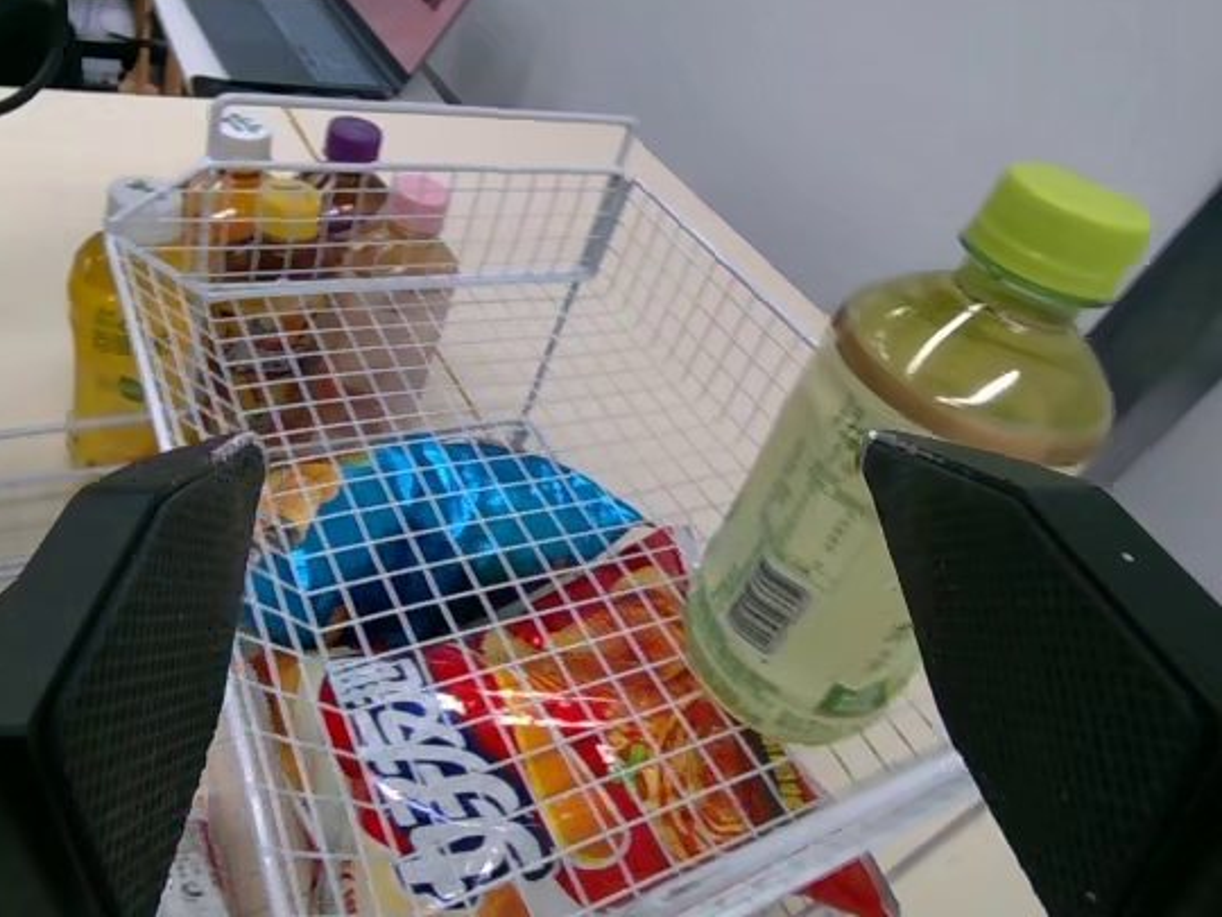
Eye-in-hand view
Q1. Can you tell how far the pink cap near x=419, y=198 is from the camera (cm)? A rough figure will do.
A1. approximately 42 centimeters

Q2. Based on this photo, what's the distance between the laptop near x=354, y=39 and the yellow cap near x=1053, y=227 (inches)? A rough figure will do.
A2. approximately 48 inches

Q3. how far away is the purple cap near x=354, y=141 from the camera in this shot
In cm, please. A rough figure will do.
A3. approximately 46 centimeters

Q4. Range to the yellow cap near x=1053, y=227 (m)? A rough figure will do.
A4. approximately 0.17 meters

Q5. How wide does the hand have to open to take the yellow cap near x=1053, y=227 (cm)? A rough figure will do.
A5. approximately 3 centimeters

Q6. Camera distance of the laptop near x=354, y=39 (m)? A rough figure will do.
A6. approximately 1.26 meters

